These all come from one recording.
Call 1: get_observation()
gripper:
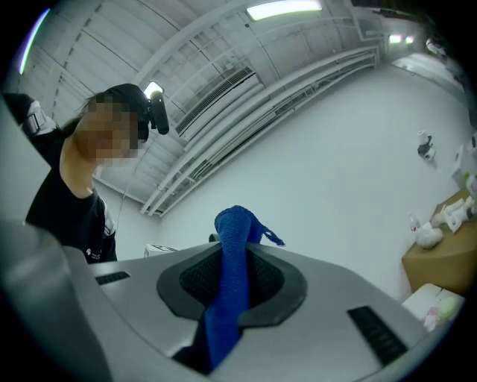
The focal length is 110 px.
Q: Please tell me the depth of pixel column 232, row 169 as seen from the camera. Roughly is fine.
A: Around 5ft
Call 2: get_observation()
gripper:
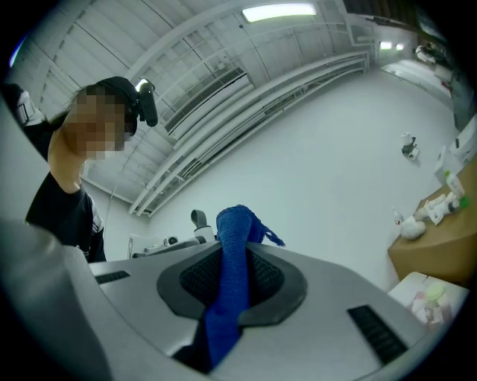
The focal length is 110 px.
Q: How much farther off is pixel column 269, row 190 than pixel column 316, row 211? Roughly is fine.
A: Around 1ft
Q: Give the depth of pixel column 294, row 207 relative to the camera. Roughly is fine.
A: Around 3ft
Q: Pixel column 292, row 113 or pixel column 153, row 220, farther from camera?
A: Pixel column 153, row 220
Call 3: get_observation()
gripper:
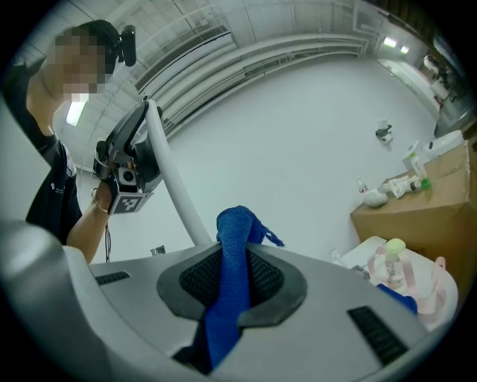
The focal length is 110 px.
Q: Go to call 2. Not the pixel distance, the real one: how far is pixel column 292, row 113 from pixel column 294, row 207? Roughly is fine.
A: Around 5ft
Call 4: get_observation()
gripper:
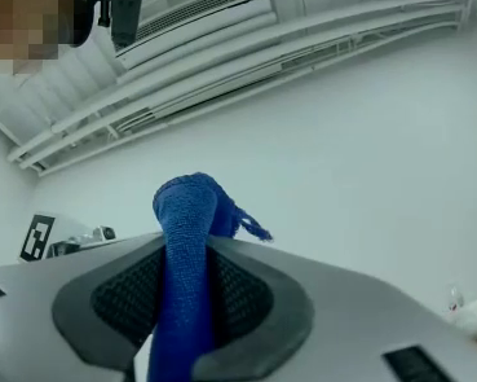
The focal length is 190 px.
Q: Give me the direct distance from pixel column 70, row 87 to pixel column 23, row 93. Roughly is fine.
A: Around 2ft
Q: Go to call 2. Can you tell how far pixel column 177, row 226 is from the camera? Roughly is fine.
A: Around 5ft
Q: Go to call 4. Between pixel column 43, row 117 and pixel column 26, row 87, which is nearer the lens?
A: Pixel column 26, row 87
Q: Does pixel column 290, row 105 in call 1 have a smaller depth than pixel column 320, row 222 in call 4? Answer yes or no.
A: No
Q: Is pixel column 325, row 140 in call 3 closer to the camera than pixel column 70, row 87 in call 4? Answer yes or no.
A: Yes
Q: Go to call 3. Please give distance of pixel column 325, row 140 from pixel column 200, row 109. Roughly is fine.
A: Around 5ft
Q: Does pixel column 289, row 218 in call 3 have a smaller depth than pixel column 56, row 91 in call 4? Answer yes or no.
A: Yes
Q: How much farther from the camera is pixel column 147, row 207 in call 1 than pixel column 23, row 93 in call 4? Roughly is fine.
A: 3ft
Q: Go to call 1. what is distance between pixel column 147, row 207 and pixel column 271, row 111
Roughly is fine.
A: Around 9ft
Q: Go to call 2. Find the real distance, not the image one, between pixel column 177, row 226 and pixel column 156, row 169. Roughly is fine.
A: Around 4ft
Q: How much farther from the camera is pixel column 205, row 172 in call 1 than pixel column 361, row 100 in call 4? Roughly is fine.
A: 2ft
